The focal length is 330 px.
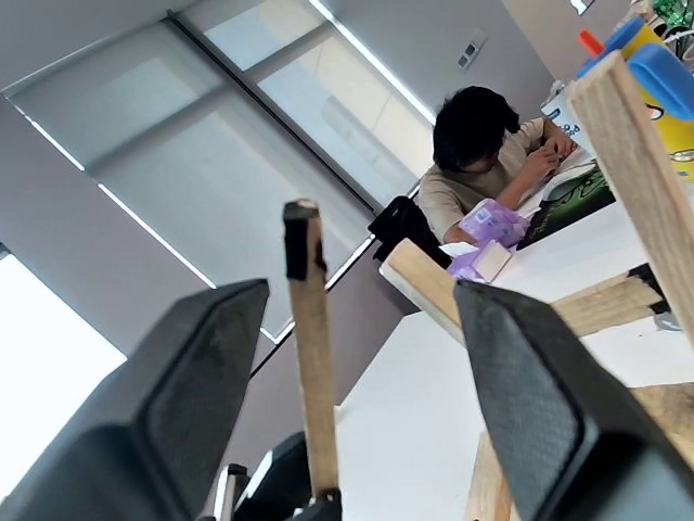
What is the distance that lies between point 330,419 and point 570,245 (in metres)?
0.586

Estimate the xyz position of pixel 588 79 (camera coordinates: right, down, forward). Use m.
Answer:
(0.096, -0.080, 0.132)

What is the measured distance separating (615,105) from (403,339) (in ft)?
2.549

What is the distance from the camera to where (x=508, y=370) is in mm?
69

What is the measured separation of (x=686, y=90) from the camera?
340 millimetres

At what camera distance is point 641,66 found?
1.200ft

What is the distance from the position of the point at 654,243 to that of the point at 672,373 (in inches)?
7.81

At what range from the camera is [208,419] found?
0.067 m

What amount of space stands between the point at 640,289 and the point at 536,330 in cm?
15.4

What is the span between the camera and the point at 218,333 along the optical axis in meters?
0.070

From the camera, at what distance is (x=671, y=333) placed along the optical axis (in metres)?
0.291

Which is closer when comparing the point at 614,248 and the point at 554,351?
the point at 554,351

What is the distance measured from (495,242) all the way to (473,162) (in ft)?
1.370

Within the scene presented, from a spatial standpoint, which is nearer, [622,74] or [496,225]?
[622,74]

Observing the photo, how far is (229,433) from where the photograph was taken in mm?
75

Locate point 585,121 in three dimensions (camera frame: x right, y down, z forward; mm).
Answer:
(97, -65, 136)

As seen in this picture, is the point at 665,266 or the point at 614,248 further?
the point at 614,248

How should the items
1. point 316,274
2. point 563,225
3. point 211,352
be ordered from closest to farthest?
point 211,352, point 316,274, point 563,225

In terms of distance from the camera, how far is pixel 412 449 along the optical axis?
1.561ft

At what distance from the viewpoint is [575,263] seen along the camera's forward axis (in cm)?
50.5

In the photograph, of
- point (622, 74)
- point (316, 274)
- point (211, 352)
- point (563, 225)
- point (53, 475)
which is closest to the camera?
point (53, 475)

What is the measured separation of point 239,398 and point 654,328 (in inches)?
15.38

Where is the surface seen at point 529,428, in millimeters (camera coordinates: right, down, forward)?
(34, 29, 63)
